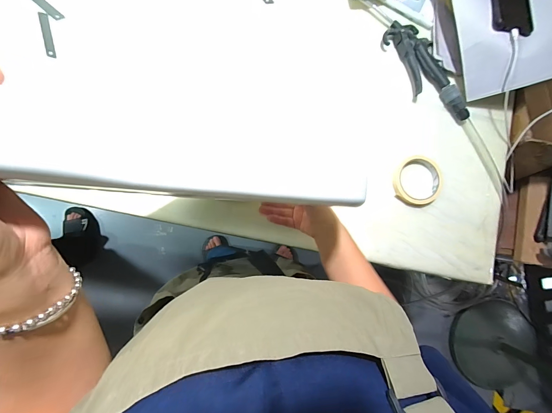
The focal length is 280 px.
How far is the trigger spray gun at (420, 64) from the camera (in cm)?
55.3
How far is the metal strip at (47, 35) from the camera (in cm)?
50.4
